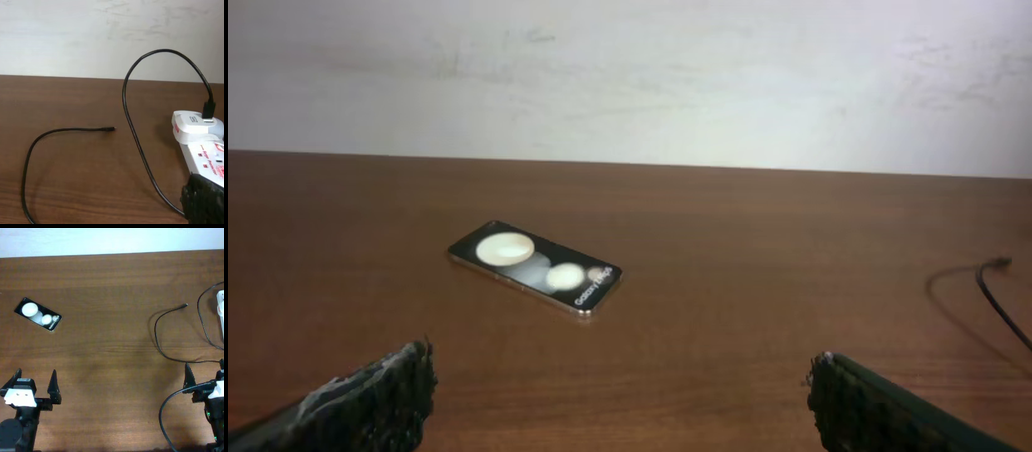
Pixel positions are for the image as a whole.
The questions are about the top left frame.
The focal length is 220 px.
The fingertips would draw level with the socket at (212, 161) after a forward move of 18.0 centimetres.
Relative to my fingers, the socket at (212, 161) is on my right.
